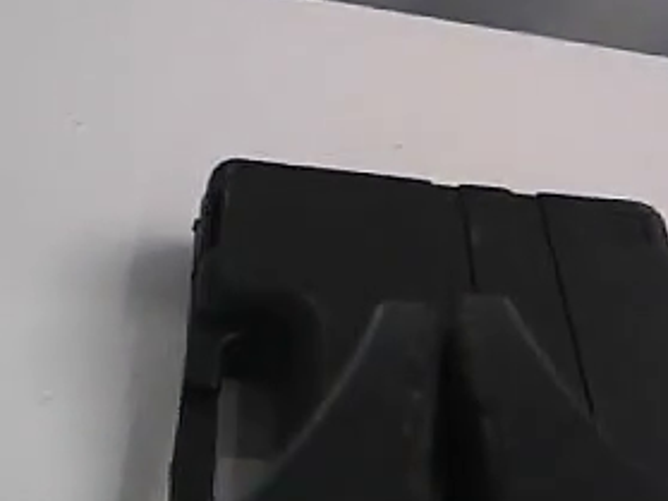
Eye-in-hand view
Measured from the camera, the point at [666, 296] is 50 cm away.
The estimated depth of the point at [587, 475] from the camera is 8 cm.
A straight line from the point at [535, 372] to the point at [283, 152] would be 52 cm long.
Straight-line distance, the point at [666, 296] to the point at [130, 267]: 24 cm.
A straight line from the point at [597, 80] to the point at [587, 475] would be 65 cm long.
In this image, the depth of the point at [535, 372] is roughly 10 cm.
